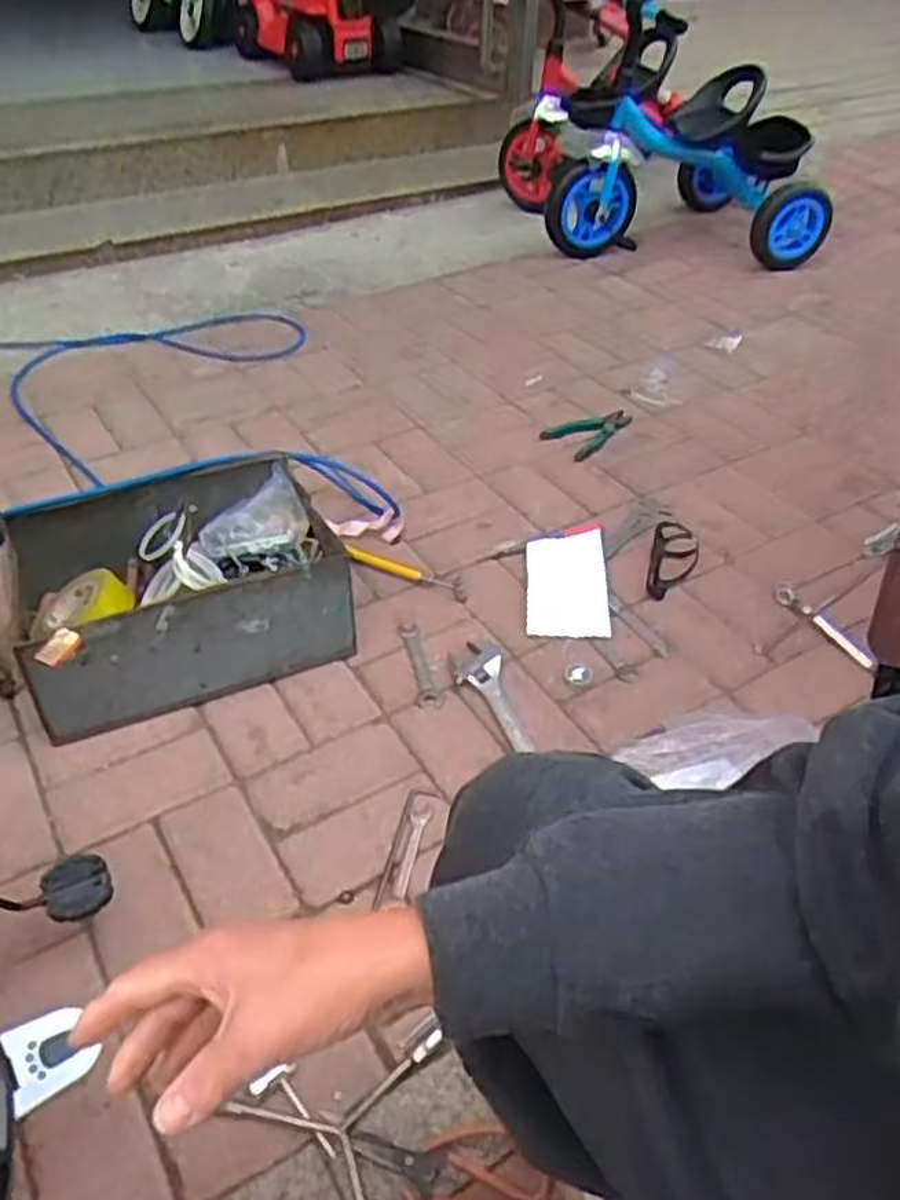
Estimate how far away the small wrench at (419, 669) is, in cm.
123.3
